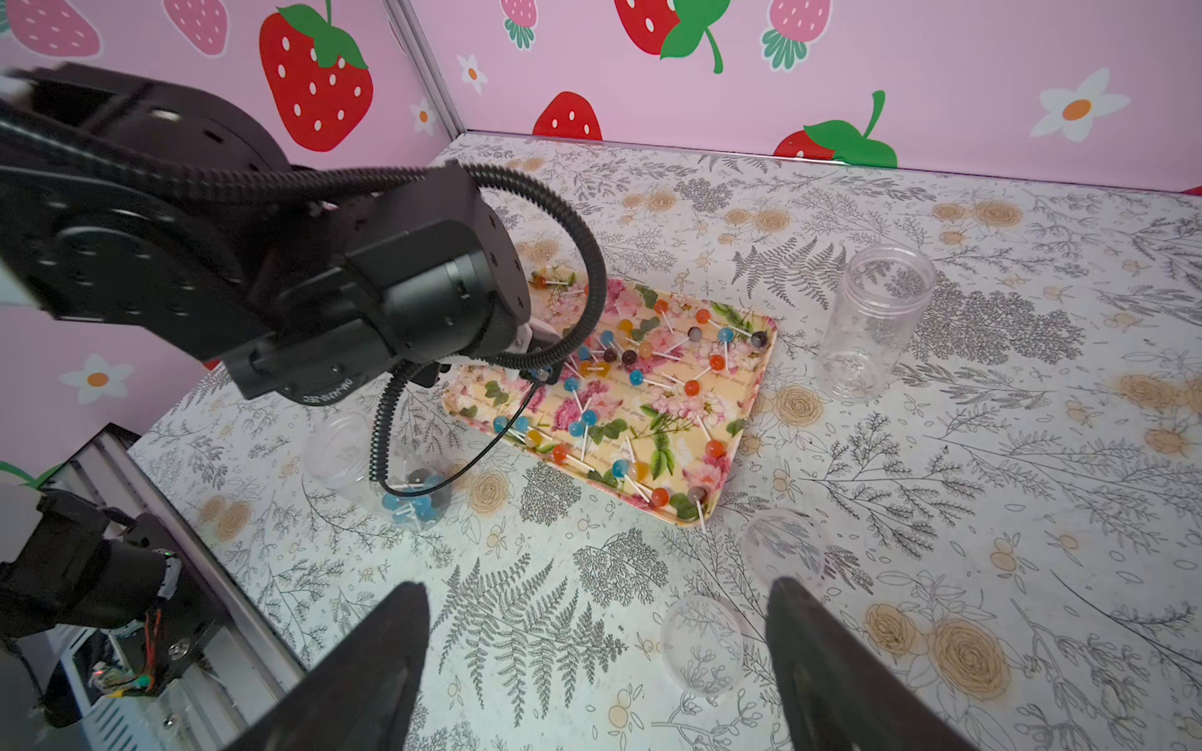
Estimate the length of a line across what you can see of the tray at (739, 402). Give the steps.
Real span ≈ 21.5 cm
Edge pixels: (601, 491), (695, 297)
Span in pixels = sqrt((695 - 601)^2 + (491 - 297)^2) = 216 px
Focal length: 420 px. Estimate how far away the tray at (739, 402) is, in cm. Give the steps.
Depth = focal length * real span / span in pixels = 420 * 21.5 / 216 = 41.8 cm
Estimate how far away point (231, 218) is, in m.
0.14
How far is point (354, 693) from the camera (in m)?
0.07
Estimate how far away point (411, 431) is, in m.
0.46
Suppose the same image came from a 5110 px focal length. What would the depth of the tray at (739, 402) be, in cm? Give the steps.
Depth = focal length * real span / span in pixels = 5110 * 21.5 / 216 = 508.6 cm
